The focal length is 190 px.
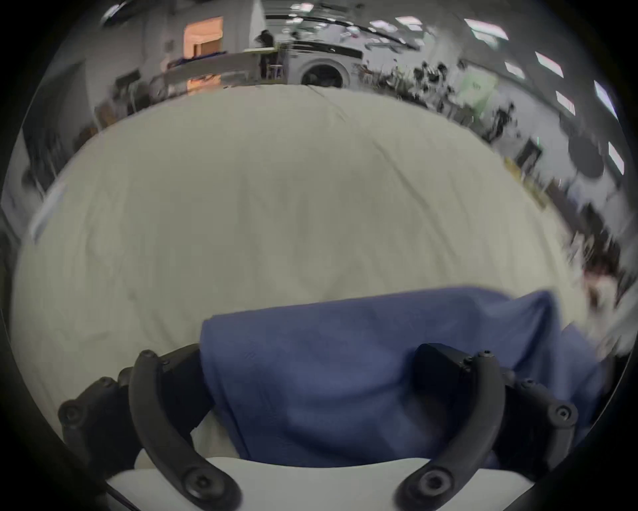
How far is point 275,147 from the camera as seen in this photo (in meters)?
0.157

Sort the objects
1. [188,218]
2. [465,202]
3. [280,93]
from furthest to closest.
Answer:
[280,93] → [465,202] → [188,218]

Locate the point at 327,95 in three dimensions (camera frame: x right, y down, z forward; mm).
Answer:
(15, -321, 289)

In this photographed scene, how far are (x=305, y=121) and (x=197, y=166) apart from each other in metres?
0.145

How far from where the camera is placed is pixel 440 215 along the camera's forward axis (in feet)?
0.488

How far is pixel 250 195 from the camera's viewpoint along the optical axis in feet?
0.404

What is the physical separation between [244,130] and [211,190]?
101 millimetres

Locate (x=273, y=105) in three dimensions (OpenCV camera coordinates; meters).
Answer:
(-0.071, -0.232, 0.225)

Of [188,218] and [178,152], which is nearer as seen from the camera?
[188,218]

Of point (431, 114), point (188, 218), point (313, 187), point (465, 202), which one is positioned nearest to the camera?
point (188, 218)

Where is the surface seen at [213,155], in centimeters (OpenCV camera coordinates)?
(-9.9, -9.4, 14.2)

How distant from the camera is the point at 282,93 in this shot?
0.267 meters

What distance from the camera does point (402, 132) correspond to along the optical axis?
241 mm

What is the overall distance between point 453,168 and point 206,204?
31.8 centimetres

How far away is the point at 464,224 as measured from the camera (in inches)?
6.00

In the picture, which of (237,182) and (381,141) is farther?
(381,141)

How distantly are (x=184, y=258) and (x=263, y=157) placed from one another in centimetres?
10.8

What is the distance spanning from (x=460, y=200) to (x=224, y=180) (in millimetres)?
242

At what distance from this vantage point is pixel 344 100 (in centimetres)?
28.7

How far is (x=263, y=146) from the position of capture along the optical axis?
15.6 centimetres

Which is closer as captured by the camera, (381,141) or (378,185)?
(378,185)

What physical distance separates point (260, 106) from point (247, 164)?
170 mm

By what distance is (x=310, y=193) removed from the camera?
0.431 ft
